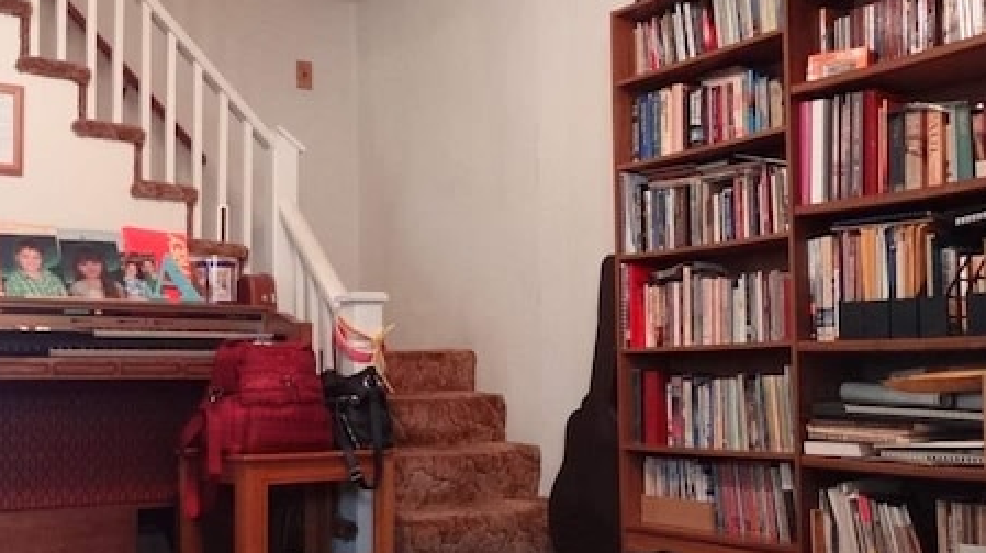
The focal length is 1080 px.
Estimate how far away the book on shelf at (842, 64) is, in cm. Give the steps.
Edge pixels: (805, 69), (870, 53)
Actual span ≈ 18.3 cm
Apparent span = √((870 − 805)² + (69 − 53)²) = 67 px
Distance from the camera = focal length × actual span / apparent span = 1080 × 18.3 / 67 = 295.0 cm
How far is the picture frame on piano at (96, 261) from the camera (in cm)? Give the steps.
Edge pixels: (92, 231), (92, 299)
Actual span ≈ 23.2 cm
Apparent span = 299 − 231 = 68 px
Distance from the camera = focal length × actual span / apparent span = 1080 × 23.2 / 68 = 368.5 cm
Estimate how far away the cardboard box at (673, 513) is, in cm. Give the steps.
Edge pixels: (640, 509), (715, 518)
Actual span ≈ 24.1 cm
Apparent span = √((715 − 640)² + (518 − 509)²) = 76 px
Distance from the camera = focal length × actual span / apparent span = 1080 × 24.1 / 76 = 342.5 cm
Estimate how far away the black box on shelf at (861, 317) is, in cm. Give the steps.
Edge pixels: (839, 319), (889, 319)
Actual span ≈ 13.1 cm
Apparent span = 889 − 839 = 50 px
Distance from the camera = focal length × actual span / apparent span = 1080 × 13.1 / 50 = 283.0 cm
